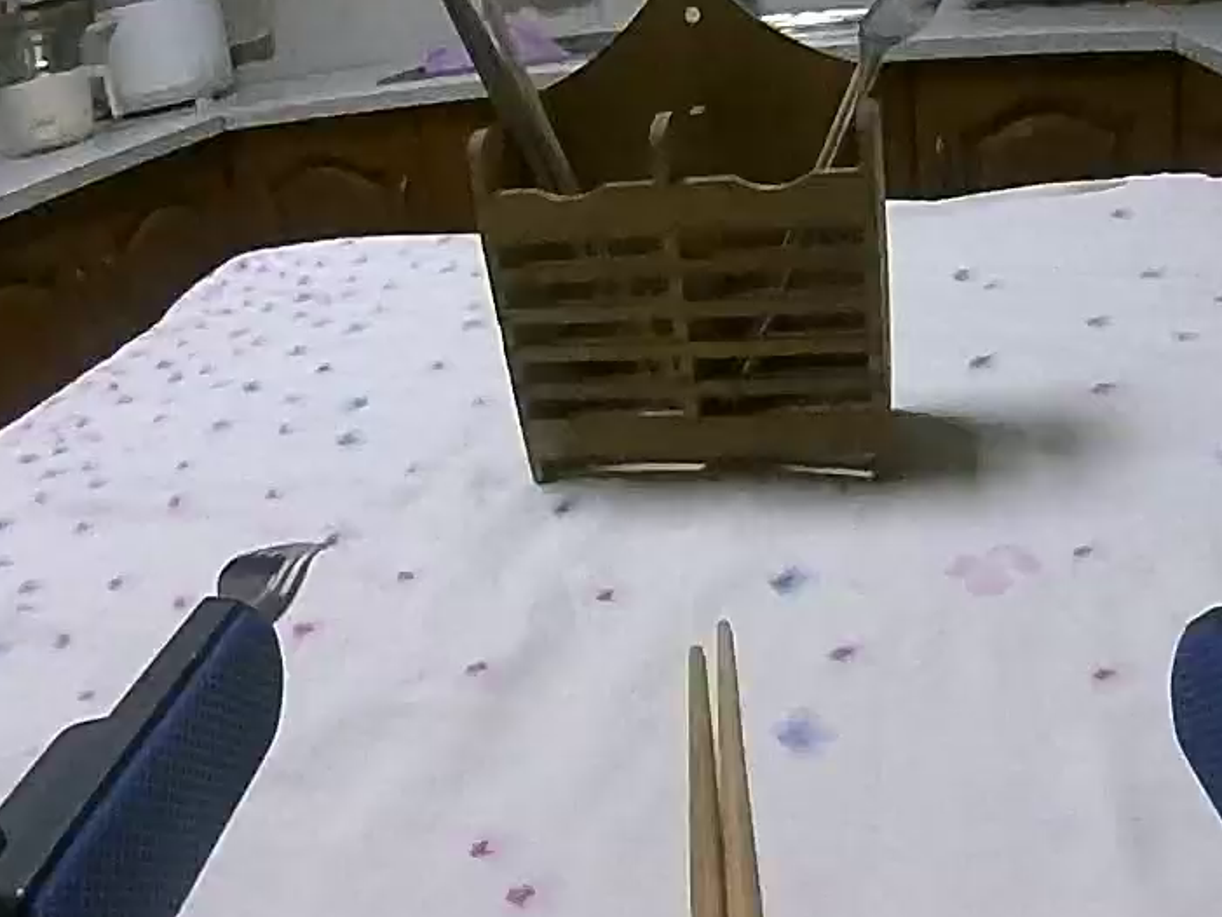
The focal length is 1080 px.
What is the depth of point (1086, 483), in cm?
36.4
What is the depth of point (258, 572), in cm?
34.8
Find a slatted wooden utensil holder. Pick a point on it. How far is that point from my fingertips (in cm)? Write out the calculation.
Where the fingertips would meet: pixel (727, 596), depth: about 12.9 cm
Slatted wooden utensil holder: pixel (692, 307), depth: about 38.5 cm
Forward = object depth - fingertip depth = 38.5 - 12.9 = 25.6 cm
Right of the fingertips: about -1.0 cm
Down from the fingertips: about -3.4 cm
Total distance = sqrt(forward^2 + right^2 + down^2) = sqrt(25.6^2 + (-1.0)^2 + (-3.4)^2) = 25.8 cm
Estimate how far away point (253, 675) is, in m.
0.100
